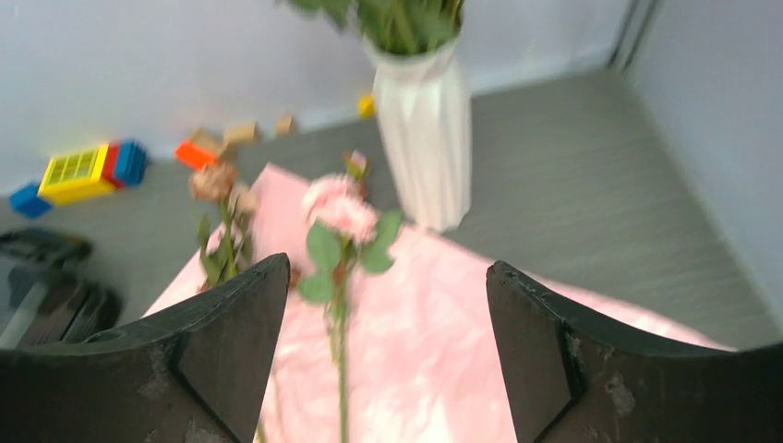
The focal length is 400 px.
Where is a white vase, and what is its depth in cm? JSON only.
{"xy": [419, 87], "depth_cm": 28.7}
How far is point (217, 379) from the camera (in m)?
0.091
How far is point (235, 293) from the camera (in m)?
0.104
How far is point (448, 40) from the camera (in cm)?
26.2
